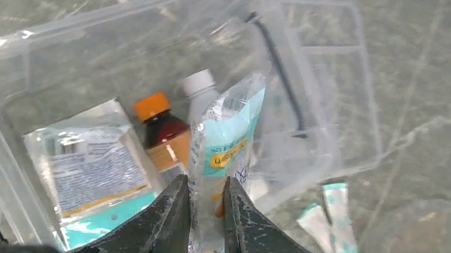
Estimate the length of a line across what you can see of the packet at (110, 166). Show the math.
Physical span: about 8.3 cm
Edge pixels: (47, 192), (145, 153)
Span in pixels = sqrt((145 - 47)^2 + (192 - 153)^2) = 105 px
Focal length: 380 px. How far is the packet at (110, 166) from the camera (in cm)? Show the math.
Depth = focal length * physical span / span in pixels = 380 * 8.3 / 105 = 30.0 cm
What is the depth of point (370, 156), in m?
0.483
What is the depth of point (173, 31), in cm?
37.6
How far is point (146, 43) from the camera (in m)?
0.363
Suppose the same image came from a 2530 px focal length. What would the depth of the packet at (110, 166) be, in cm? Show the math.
Depth = focal length * physical span / span in pixels = 2530 * 8.3 / 105 = 200.0 cm
